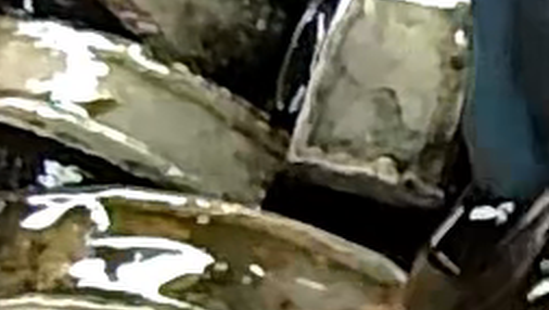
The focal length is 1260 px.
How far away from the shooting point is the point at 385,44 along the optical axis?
49.4cm

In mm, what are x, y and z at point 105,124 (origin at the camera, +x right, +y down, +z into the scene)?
(-61, -11, 462)

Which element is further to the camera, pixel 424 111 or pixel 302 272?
pixel 424 111

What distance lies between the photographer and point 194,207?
1.399 ft

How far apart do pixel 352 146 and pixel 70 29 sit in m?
0.118

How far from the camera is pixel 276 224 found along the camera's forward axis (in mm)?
421

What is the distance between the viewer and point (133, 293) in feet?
1.295

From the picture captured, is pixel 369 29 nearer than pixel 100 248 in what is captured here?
No

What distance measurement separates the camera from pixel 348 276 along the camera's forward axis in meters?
0.418

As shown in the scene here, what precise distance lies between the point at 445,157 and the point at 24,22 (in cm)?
17.1

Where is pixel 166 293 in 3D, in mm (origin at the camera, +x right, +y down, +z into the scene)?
(-34, 43, 395)

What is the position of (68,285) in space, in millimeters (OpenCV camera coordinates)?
(-65, 41, 400)

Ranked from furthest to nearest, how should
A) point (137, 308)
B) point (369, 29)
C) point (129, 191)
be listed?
point (369, 29)
point (129, 191)
point (137, 308)

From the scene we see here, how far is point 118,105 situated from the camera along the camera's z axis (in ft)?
1.532

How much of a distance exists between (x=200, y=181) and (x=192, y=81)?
48 mm

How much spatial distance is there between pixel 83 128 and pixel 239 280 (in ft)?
0.313

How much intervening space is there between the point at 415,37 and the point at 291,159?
0.070 metres

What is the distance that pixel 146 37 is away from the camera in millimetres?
508

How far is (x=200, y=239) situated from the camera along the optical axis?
414 millimetres

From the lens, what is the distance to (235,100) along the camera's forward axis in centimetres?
48.5

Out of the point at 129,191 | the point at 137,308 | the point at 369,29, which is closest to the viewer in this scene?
the point at 137,308

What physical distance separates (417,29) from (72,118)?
139 mm
